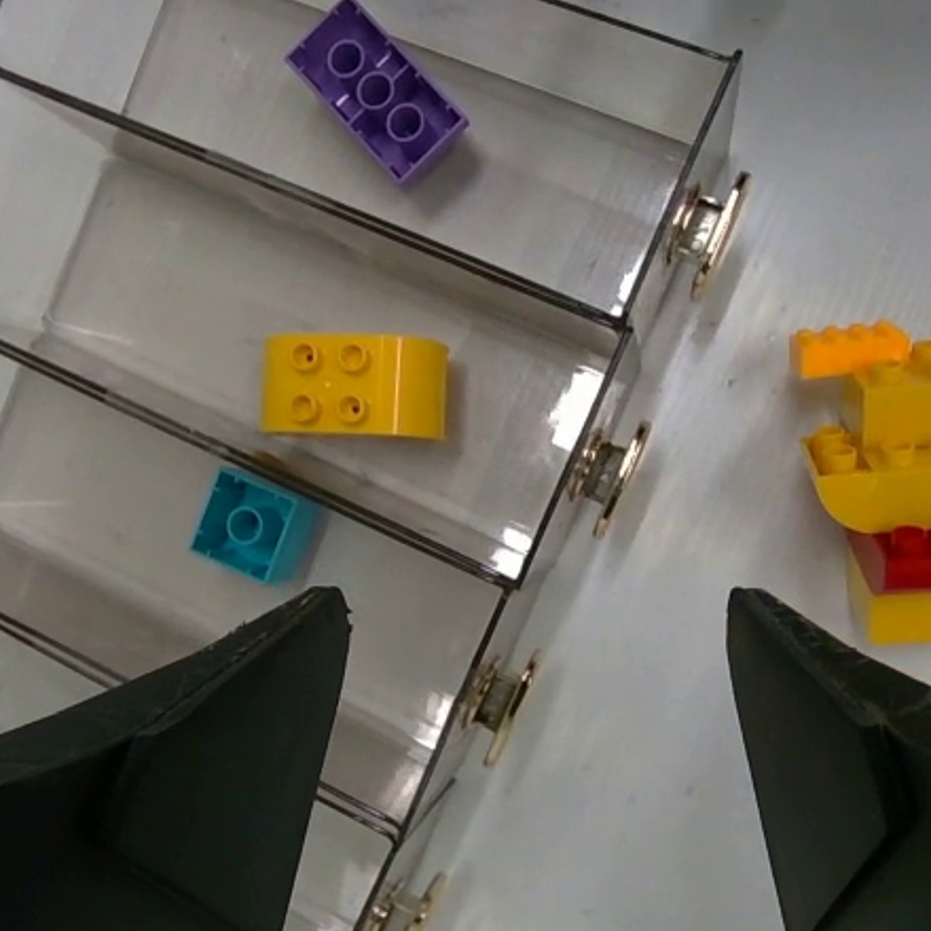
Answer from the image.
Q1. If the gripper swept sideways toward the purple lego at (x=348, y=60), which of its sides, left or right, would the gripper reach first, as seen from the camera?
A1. right

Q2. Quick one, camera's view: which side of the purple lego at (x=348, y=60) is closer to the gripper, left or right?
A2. right

